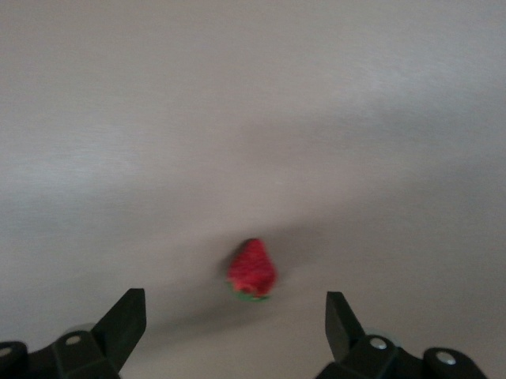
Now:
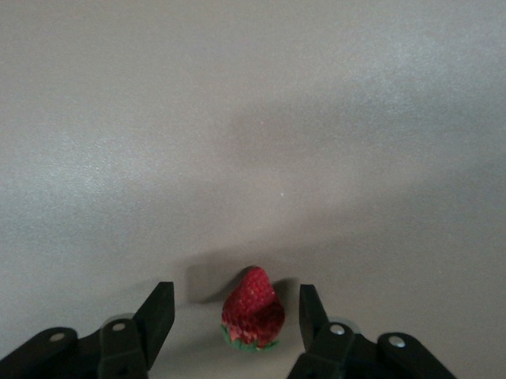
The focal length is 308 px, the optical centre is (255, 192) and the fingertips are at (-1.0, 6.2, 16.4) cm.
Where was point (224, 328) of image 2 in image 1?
[228, 283]
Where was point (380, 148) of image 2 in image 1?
[355, 151]
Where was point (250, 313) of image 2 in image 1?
[251, 272]
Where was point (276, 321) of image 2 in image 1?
[273, 277]
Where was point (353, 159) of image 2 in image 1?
[334, 158]
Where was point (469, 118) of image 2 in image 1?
[422, 133]
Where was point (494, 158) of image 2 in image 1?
[440, 163]
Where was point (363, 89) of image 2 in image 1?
[344, 106]
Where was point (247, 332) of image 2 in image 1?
[248, 285]
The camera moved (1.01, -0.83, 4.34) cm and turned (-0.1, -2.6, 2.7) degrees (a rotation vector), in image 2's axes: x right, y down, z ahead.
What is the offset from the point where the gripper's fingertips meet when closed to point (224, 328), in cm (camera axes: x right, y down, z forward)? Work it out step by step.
In image 1: (228, 283)
Lens distortion: small
Without the rotation = (228, 283) rotated by (0.1, 2.6, -2.7) degrees = (246, 283)
Shift in y = 283 - 328 = -45 px
Pixels from centre = 283 - 192 = 91 px
Depth = (focal length * move down - pixels from centre * move ahead) / shift = (308 * (-0.83) - 91 * 4.34) / (-45) = (-255.64 - 394.94) / (-45) = -650.58 / (-45) = 14.5 cm
Right of the camera = (x - centre x) * depth / focal length = (224 - 255) * 14.5 / 308 = -1.5 cm
Down from the camera = (y - centre y) * depth / focal length = (328 - 192) * 14.5 / 308 = 6.4 cm
From the fingertips = (right, down, depth) - fingertips = (-1.5, 6.4, 14.5) - (-1.0, 6.2, 16.4) = (-0.5, 0.2, -1.9) cm
Would closing now pinch that exact spot? yes
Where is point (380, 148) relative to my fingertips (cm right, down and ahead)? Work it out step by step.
In image 1: (355, 151)
Lens distortion: small, but the point shifts too little to triangulate reliably
Estimated depth ~ 15.2 cm
Right of the camera = (x - centre x) * depth / focal length = (380 - 255) * 15.2 / 308 = 6.2 cm
Down from the camera = (y - centre y) * depth / focal length = (148 - 192) * 15.2 / 308 = -2.2 cm
From the fingertips = (right, down, depth) - fingertips = (6.2, -2.2, 15.2) - (-1.0, 6.2, 16.4) = (7.2, -8.4, -1.2) cm
Would closing now pinch that exact spot? no
